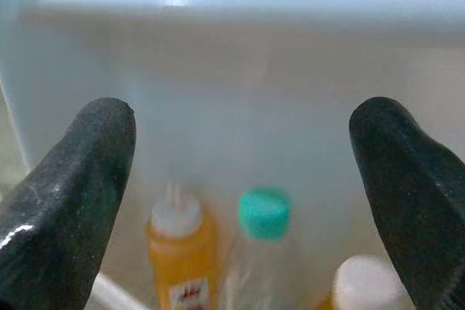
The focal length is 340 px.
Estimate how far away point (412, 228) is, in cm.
7.1
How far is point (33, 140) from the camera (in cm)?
24.3
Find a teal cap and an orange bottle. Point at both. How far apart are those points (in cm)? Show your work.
Teal cap: at (263, 215), depth ≈ 17.1 cm
Orange bottle: at (180, 253), depth ≈ 23.6 cm
Gap in the image plane ≈ 6.6 cm
Depth gap = 23.6 - 17.1 = 6.5 cm
Distance = √(gap in the image plane² + depth gap²) = √(6.6² + 6.5²) = 9.3 cm
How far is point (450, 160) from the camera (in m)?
0.068
